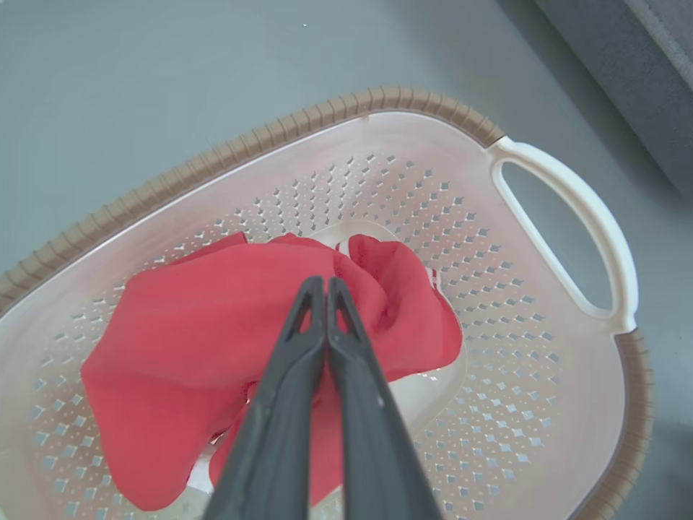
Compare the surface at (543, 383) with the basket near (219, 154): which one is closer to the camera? the basket near (219, 154)
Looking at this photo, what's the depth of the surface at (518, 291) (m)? 0.229m
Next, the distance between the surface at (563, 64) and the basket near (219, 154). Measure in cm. 42.7cm
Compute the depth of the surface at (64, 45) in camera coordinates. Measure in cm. 30.0cm
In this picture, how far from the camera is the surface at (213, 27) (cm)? 33.5cm
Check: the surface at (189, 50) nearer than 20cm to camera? no
